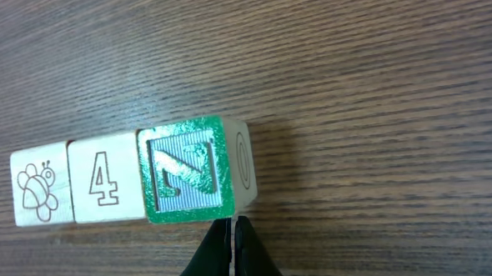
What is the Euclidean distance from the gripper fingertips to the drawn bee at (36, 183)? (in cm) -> 7.5
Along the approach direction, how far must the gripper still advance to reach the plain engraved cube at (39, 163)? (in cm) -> 1.4
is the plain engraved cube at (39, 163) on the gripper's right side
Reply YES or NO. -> NO
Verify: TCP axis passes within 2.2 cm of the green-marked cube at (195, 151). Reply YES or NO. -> NO
